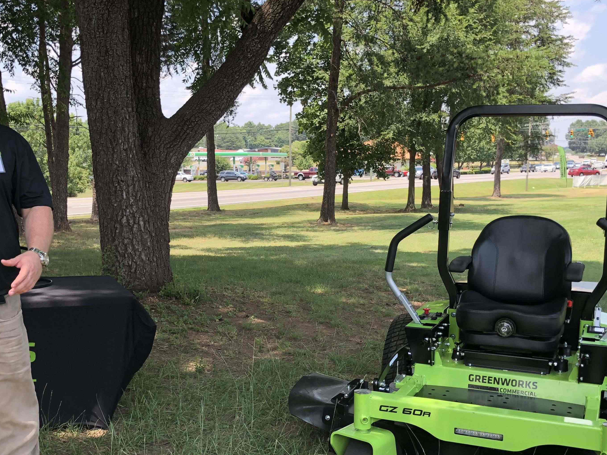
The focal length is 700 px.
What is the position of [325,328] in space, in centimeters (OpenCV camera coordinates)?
(22, 99, 678)

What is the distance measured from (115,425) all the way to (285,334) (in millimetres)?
2559

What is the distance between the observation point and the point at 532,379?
368 centimetres

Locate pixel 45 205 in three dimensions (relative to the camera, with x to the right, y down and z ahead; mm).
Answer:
(-1062, -93, 2846)

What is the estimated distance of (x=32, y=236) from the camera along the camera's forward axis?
2775 millimetres

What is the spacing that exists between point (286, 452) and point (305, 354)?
6.53 feet

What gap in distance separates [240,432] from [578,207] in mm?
26620

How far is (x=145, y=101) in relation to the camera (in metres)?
6.87

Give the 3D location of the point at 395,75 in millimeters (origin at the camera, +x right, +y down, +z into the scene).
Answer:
(2798, -4632, 21984)

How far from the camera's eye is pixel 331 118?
70.3 ft

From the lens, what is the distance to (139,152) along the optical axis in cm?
661

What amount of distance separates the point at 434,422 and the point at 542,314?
3.20ft

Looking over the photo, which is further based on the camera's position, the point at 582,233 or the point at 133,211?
the point at 582,233

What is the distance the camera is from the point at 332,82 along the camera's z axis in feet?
69.4

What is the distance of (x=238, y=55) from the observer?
715 cm

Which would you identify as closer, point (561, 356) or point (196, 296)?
point (561, 356)

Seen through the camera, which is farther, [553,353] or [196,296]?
[196,296]

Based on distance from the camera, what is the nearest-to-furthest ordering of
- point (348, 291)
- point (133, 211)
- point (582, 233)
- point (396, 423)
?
point (396, 423) < point (133, 211) < point (348, 291) < point (582, 233)

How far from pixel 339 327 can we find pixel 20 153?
448 centimetres

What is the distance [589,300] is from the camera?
13.3 ft

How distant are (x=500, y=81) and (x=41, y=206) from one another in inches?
790

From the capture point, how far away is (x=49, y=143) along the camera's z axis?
18148mm

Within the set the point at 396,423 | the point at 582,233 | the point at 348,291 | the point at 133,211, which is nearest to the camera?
the point at 396,423
